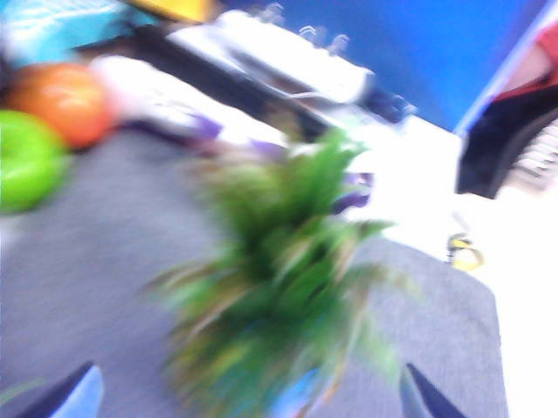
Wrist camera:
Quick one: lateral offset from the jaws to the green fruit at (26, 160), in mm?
Left by 189 millimeters.

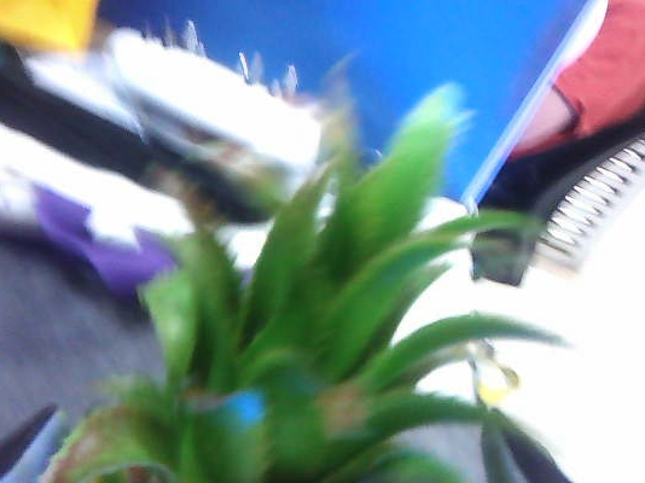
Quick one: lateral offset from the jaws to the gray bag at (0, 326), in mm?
Left by 146 millimeters.

